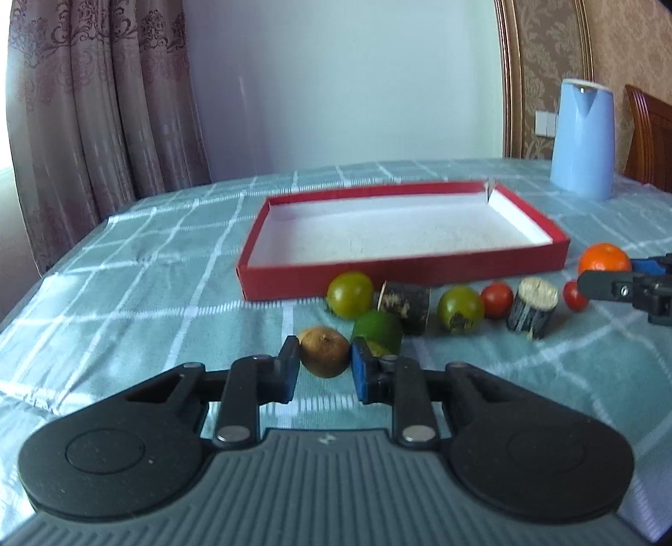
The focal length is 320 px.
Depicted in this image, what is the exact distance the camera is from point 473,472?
0.153 feet

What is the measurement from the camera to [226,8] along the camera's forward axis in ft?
2.90

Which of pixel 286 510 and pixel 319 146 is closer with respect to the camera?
pixel 286 510

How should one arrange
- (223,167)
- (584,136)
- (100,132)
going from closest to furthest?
(584,136) < (100,132) < (223,167)

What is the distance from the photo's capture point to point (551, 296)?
19.2 centimetres

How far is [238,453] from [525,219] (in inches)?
15.35

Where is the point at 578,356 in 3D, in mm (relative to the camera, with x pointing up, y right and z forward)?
(-61, 175, 172)

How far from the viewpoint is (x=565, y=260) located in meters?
0.28

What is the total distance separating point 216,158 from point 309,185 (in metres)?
0.90

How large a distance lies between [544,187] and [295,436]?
629mm

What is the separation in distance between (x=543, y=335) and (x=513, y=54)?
107.1 centimetres

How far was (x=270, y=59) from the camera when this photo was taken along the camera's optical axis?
1.01 m

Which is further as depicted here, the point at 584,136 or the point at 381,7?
the point at 381,7

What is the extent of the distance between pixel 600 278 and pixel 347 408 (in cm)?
18.0

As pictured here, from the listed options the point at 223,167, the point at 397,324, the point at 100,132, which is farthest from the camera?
the point at 223,167

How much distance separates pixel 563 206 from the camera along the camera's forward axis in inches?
16.27

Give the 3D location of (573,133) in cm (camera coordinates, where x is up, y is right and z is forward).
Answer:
(26.7, 46.4, 43.9)

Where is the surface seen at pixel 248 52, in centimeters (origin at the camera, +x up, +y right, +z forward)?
(86.9, -34.2, 99.4)

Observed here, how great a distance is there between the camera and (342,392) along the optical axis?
179mm

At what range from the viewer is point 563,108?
447mm

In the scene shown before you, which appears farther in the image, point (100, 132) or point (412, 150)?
point (412, 150)

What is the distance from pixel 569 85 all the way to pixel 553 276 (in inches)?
18.02

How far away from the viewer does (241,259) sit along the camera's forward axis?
262 millimetres
